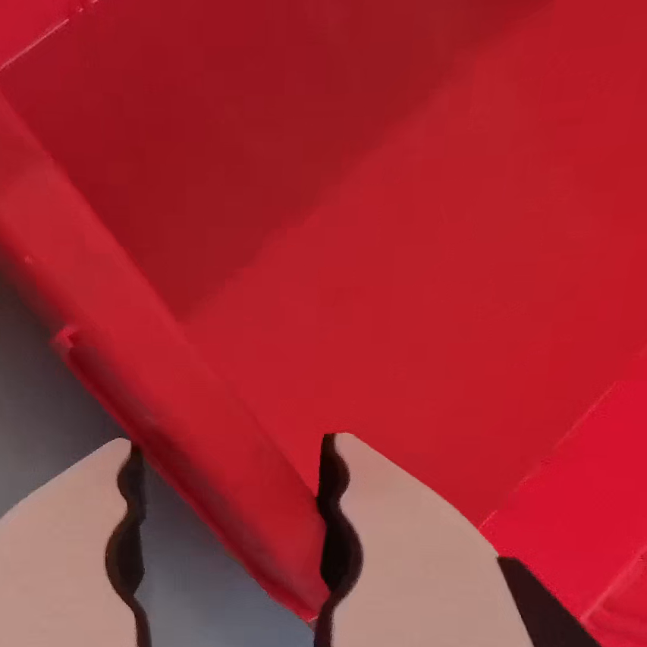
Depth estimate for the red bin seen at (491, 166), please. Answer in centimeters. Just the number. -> 21.9
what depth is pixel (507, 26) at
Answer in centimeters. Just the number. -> 22.5
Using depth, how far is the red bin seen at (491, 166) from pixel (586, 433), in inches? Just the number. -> 3.7
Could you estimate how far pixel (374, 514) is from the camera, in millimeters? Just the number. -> 99
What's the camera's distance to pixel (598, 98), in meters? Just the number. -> 0.243
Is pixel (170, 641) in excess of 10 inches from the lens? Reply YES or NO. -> NO.
